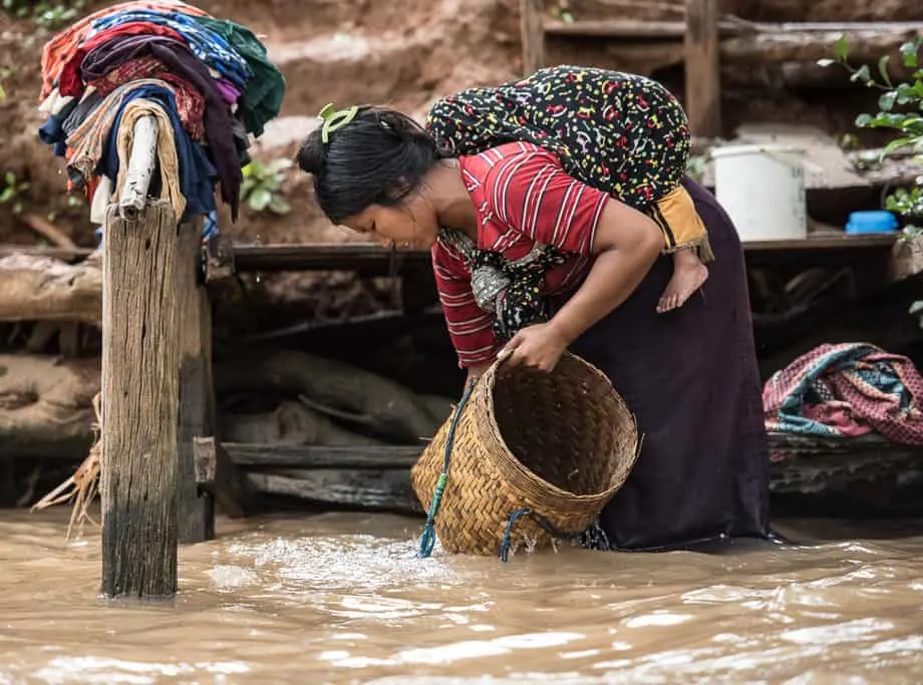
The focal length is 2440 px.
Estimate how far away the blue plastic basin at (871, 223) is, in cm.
1093.0
